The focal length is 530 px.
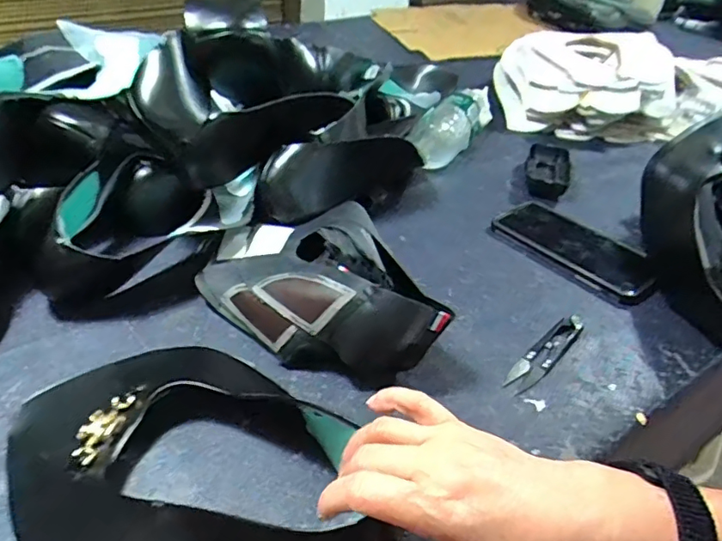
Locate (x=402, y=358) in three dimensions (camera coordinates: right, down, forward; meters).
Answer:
(0.030, 0.063, 0.380)

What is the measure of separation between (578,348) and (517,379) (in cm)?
7.0

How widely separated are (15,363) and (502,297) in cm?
40.3

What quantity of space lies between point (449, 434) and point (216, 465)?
0.165 m

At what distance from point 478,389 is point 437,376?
0.032m

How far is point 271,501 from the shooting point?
1.075ft

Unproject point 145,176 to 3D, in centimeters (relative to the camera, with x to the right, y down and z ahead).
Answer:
(-21.3, -9.3, 53.0)

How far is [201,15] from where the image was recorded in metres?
0.482

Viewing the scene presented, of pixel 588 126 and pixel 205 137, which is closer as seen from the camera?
pixel 205 137

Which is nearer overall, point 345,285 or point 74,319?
point 345,285

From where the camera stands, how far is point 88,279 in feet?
1.552

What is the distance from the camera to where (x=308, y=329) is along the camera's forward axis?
0.391 metres

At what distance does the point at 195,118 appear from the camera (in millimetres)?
470

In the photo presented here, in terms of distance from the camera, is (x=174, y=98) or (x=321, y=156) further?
(x=321, y=156)

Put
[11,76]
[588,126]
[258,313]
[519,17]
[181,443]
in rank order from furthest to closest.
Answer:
[519,17]
[588,126]
[11,76]
[258,313]
[181,443]

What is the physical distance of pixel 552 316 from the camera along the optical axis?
0.473m

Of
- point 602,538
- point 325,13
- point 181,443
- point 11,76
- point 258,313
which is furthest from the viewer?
point 325,13

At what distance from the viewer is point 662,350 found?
447mm

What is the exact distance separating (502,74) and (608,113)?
200 millimetres

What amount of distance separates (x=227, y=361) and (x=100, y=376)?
8.6 centimetres

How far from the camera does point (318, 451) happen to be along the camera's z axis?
13.71 inches

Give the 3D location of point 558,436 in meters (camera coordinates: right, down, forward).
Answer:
(0.138, 0.116, 0.373)

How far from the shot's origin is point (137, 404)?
35.2cm
